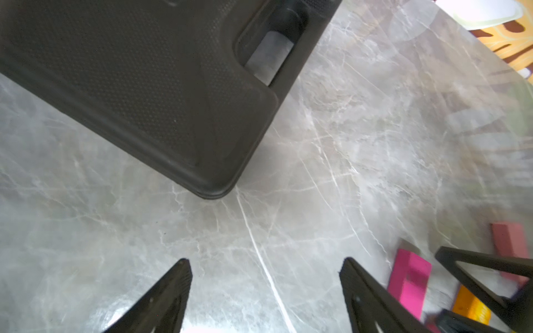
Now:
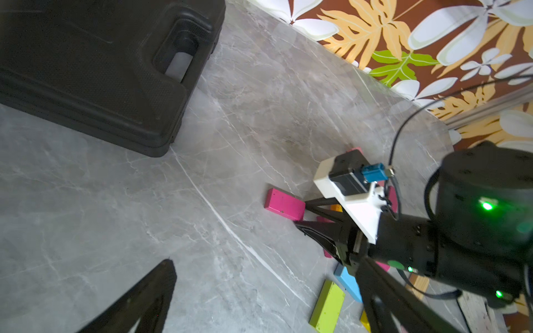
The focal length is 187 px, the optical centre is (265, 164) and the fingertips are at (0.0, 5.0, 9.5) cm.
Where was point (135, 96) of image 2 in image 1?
[192, 110]
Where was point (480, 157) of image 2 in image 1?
out of view
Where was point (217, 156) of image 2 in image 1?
[295, 201]
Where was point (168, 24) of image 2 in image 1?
out of view
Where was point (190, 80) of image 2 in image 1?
[284, 83]
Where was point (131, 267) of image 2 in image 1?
out of view
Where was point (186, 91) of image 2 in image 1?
[277, 102]
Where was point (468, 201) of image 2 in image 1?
out of view
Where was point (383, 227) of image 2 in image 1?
out of view
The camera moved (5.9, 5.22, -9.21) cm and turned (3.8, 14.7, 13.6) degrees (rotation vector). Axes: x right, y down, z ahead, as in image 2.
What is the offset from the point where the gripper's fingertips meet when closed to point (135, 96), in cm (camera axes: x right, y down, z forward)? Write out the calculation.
In image 1: (192, 110)
Lens distortion: small
With the camera's turn undone = (192, 110) rotated by (-3.8, -14.7, -13.6) degrees = (120, 143)
Shift in y = 143 − 96 = 47 px
Pixels from centre = 143 − 164 = -21 px
Depth = (focal length × move down − pixels from centre × move ahead) / shift = (187 × 5.22 − (-21) × (-9.21)) / 47 = (976.14 − 193.41) / 47 = 782.73 / 47 = 16.7 cm
Right of the camera ≈ -11.7 cm
Down from the camera ≈ -5.7 cm
Offset = (right, down, depth) − fingertips = (-11.7, -5.7, 16.7) − (0.0, 5.0, 9.5) = (-11.7, -10.7, 7.2) cm
Between the fingers? no
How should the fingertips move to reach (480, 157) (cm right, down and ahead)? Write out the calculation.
In image 1: out of view, so can't triangulate
Depth by eye ≈ 14.8 cm
Right of the camera = (x − centre x) × depth / focal length = (480 − 265) × 14.8 / 187 = 17.0 cm
Down from the camera = (y − centre y) × depth / focal length = (157 − 164) × 14.8 / 187 = -0.6 cm
Offset = (right, down, depth) − fingertips = (17.0, -0.6, 14.8) − (0.0, 5.0, 9.5) = (17.0, -5.6, 5.3) cm
Between the fingers? no
